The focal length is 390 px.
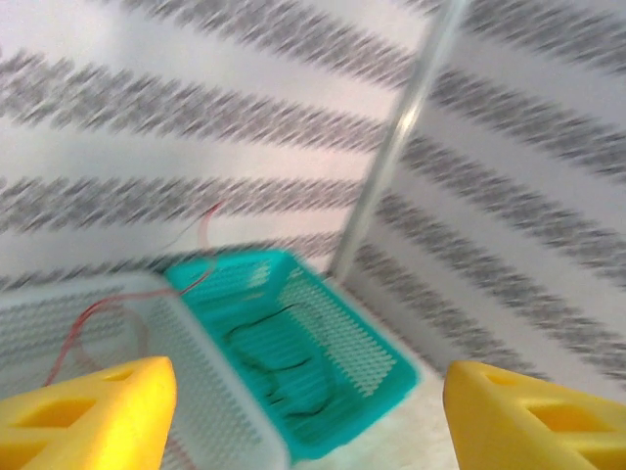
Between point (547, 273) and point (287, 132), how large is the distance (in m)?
0.51

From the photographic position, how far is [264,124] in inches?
23.65

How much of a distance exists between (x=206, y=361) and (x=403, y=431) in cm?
34.0

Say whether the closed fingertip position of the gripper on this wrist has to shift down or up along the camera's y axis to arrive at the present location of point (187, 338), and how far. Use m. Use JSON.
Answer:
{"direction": "down", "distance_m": 0.095}

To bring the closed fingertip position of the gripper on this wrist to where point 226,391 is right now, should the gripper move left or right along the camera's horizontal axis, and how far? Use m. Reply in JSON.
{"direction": "left", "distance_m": 0.094}

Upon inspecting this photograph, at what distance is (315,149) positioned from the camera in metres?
0.71

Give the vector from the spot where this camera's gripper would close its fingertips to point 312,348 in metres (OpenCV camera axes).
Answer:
(0.010, 0.160, 0.590)

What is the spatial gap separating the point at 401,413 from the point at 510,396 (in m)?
0.63

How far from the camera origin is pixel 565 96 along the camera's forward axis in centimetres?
60.6

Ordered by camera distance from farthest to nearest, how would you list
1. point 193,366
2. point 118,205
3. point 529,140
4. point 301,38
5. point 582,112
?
point 529,140 → point 582,112 → point 301,38 → point 118,205 → point 193,366

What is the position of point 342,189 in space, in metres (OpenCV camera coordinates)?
(0.078, -0.105, 0.829)

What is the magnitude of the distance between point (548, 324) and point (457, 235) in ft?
0.72

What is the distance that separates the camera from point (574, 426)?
0.07 m

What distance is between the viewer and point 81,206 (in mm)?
483

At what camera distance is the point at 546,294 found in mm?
660

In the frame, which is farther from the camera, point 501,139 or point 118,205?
point 501,139

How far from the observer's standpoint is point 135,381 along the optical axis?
7.8 cm

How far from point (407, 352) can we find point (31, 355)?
0.63m

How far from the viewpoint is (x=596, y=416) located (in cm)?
6.6

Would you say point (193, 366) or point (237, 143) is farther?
point (237, 143)

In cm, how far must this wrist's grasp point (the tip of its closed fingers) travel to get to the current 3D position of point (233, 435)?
39.8

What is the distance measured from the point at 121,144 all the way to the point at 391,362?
0.49 metres

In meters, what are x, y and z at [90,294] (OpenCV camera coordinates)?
(-0.287, 0.074, 0.508)

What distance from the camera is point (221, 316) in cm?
67.7

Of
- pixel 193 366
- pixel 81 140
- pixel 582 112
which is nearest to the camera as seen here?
pixel 81 140

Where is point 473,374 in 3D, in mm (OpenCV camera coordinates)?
(36, 29, 81)

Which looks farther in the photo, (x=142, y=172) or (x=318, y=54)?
(x=318, y=54)
